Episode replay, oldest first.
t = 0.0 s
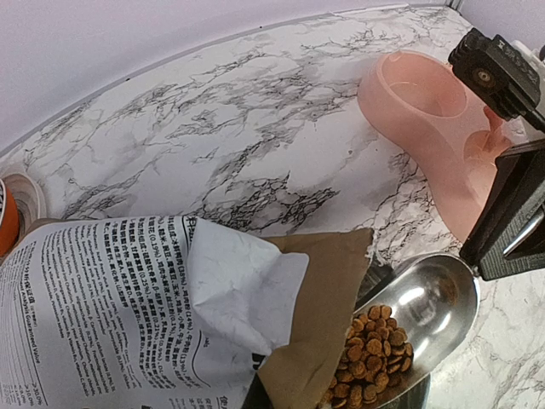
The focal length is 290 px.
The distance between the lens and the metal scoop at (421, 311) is 13.8 centimeters.
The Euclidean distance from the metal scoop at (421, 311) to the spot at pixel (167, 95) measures 39.7 centimeters.
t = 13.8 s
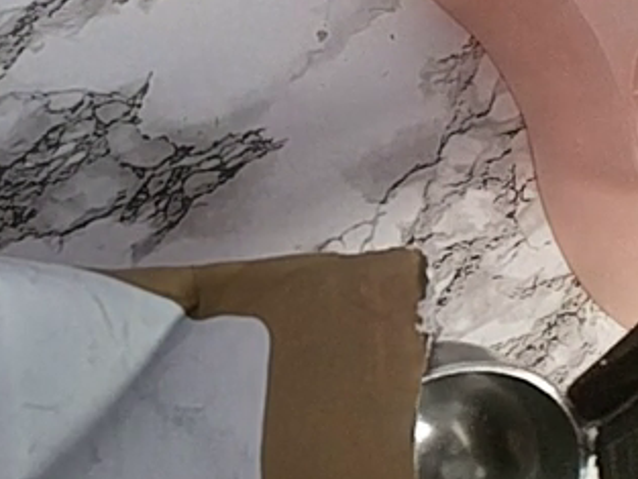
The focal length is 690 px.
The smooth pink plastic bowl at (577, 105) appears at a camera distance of 28.2 centimeters.
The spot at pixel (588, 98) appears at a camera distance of 27.8 centimeters.
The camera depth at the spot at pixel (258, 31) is 27.9 centimeters.
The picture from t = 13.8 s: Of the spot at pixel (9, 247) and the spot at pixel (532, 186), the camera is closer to the spot at pixel (9, 247).
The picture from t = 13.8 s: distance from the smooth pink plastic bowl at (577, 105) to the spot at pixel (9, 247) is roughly 23.7 centimeters
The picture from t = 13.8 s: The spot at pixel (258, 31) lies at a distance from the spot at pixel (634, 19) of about 17.3 centimeters.
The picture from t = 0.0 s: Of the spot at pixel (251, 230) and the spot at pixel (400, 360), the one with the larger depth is the spot at pixel (251, 230).
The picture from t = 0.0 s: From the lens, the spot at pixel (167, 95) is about 36.9 centimeters away.
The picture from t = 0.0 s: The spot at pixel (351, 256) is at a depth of 11.4 centimeters.
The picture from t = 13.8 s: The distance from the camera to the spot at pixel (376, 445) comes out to 8.8 centimeters.
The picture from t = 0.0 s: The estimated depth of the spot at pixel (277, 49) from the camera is 40.4 centimeters.
